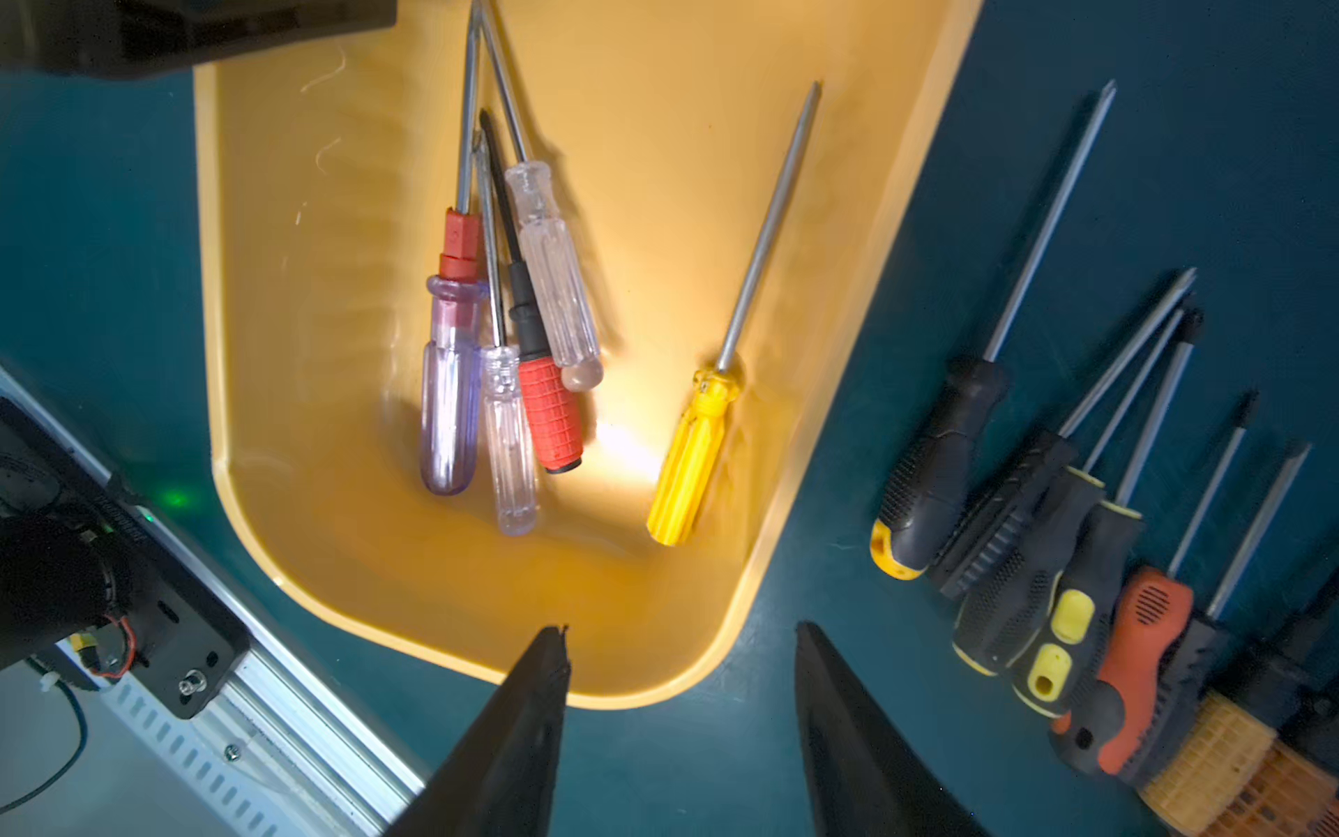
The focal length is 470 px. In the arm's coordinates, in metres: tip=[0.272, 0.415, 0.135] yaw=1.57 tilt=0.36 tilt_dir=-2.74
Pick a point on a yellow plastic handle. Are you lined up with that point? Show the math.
Yellow plastic handle: at (693, 464)
Where the gripper would land: (703, 509)
Gap right in the picture ≈ -0.004 m
Gap up in the picture ≈ 0.017 m
Picture right, in the arm's axes = (cos(yaw), sin(yaw)) = (cos(1.57), sin(1.57)) = (0.001, 1.000)
Picture up, in the arm's axes = (-sin(yaw), cos(yaw)) = (-1.000, 0.001)
Move = gap right * picture right + gap up * picture up = -0.004 * (0.001, 1.000) + 0.017 * (-1.000, 0.001) = (-0.017, -0.004) m
Target = tip + move = (0.272, 0.415) + (-0.017, -0.004) = (0.255, 0.411) m
Distance to move = sqrt((-0.017)^2 + (-0.004)^2) = 0.017 m
Lined up (within 0.02 m)? 0.017 < 0.02, so yes
